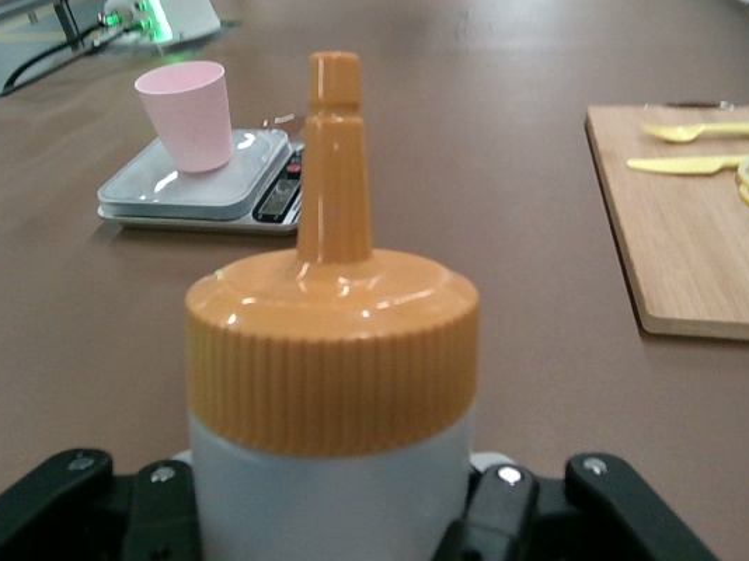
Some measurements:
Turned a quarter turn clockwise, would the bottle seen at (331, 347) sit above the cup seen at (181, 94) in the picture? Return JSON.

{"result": "no"}

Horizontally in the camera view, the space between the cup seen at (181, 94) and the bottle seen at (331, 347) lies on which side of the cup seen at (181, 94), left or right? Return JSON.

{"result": "right"}

